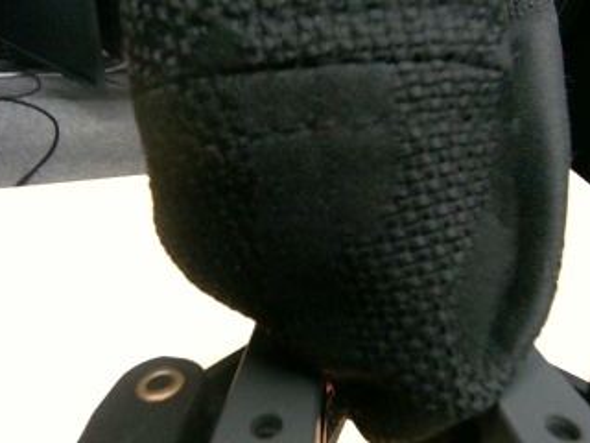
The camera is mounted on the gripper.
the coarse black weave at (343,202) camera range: 0.053 m
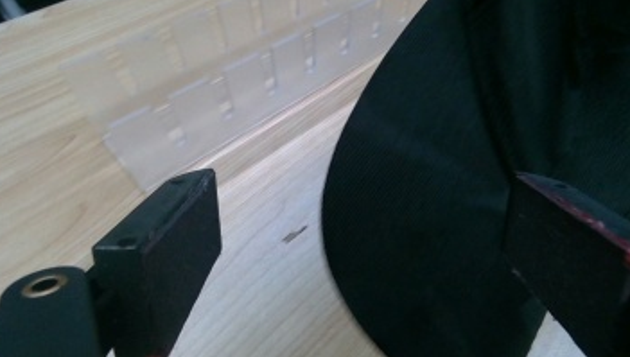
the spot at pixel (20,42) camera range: 0.374 m
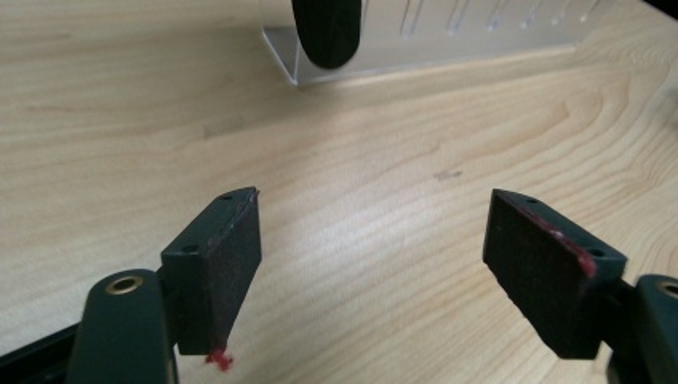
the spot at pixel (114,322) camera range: 0.057 m
